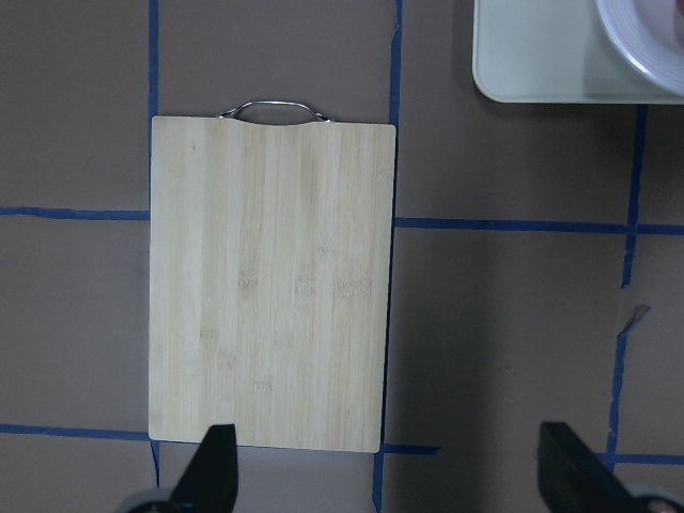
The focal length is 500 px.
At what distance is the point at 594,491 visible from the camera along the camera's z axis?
11.2cm

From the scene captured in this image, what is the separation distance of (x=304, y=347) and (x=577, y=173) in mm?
321

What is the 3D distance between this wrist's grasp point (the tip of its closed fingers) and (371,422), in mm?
366

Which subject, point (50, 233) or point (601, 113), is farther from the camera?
point (50, 233)

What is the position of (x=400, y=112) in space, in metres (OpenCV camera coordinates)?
(0.054, -0.143, 0.487)

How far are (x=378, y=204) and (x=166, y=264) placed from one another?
0.729 feet

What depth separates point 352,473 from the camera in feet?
1.716

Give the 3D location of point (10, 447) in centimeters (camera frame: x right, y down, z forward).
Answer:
(-36.4, 20.5, 53.5)

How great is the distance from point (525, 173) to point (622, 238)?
0.115 m

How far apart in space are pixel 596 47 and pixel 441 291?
0.276m

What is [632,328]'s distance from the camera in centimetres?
49.4

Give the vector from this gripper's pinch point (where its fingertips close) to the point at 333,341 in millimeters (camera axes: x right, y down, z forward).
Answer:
(-23, 27, 342)

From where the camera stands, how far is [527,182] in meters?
0.487

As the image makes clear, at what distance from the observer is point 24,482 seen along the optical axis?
0.539m

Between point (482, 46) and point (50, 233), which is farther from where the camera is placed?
point (50, 233)

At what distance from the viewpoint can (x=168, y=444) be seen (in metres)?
0.528

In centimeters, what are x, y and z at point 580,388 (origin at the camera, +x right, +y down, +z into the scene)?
(24.0, 13.2, 50.4)

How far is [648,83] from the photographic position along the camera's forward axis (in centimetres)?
47.3

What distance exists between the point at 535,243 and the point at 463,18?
9.02 inches

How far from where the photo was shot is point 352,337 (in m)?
0.502

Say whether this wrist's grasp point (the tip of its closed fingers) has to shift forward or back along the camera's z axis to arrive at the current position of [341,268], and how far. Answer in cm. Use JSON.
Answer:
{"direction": "forward", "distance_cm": 33.5}

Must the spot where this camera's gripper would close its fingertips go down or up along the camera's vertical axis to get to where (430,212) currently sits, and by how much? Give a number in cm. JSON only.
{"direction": "up", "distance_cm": 10.4}

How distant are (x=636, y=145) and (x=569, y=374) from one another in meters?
0.235

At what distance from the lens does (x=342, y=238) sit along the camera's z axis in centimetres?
49.3
